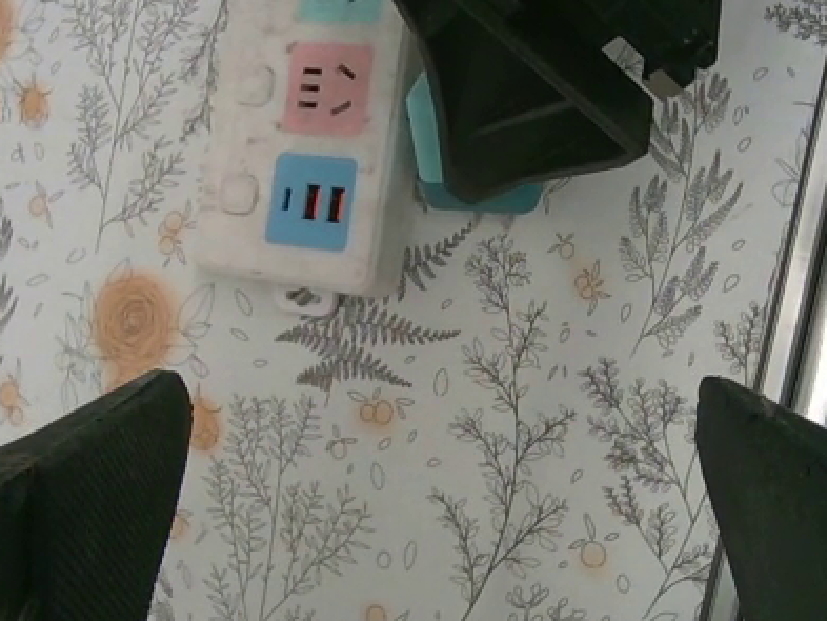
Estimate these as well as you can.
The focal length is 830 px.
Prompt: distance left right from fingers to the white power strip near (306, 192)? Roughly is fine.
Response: Left by 5 centimetres

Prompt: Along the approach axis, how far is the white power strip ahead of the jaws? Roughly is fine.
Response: 14 centimetres

